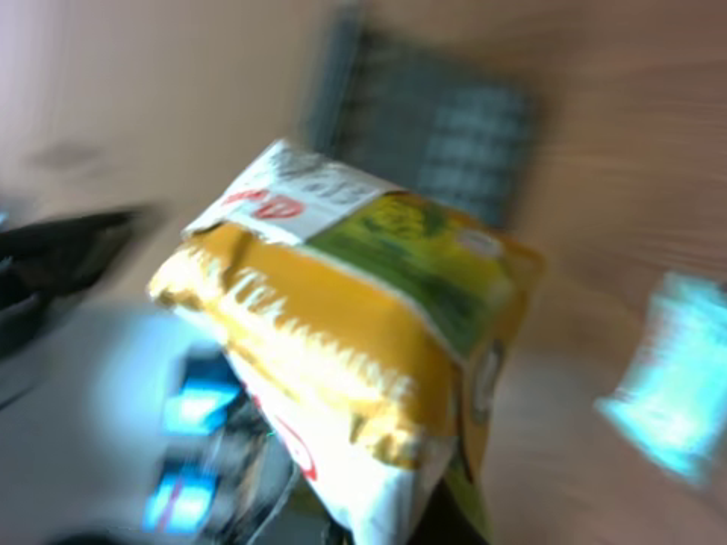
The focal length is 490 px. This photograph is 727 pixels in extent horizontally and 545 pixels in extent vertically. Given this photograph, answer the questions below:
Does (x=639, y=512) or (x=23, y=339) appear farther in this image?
(x=639, y=512)

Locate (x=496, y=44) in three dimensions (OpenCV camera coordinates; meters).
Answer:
(0.223, -0.383, 0.818)

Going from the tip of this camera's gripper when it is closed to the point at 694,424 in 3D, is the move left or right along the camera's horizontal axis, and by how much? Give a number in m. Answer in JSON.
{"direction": "right", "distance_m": 0.218}

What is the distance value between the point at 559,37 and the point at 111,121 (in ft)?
2.535

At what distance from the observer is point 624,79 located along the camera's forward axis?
1.632ft

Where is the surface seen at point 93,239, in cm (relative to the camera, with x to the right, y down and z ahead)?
(-14.6, -1.8, 26.5)

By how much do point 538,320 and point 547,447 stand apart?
13.6 centimetres

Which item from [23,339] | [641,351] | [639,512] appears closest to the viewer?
[23,339]

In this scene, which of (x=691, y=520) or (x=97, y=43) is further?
(x=97, y=43)

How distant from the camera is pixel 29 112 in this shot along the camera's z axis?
0.885m

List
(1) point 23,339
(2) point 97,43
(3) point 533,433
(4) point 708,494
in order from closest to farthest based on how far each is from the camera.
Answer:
(1) point 23,339, (4) point 708,494, (3) point 533,433, (2) point 97,43

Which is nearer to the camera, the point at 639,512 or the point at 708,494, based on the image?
the point at 708,494

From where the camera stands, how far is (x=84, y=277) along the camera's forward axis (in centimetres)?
26.5

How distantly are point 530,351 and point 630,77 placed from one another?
11.93 inches

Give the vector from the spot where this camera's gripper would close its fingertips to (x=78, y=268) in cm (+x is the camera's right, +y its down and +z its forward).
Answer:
(-15.3, -3.6, 16.7)

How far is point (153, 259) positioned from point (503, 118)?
71.4cm

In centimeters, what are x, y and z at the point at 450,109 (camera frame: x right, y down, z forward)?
(9.9, -18.6, 55.8)

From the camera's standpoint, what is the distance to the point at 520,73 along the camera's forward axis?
0.715 m

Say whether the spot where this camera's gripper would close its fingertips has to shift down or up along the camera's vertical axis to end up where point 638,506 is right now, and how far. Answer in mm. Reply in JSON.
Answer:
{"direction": "down", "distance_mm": 147}

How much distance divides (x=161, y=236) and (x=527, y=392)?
0.757 meters

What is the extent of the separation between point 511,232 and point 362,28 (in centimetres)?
31.1

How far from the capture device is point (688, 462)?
12.87 inches

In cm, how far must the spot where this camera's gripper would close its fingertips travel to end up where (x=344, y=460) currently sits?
3.3

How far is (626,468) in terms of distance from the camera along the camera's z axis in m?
0.396

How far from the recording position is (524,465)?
0.516m

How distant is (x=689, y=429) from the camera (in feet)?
1.058

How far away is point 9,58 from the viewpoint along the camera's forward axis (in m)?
0.855
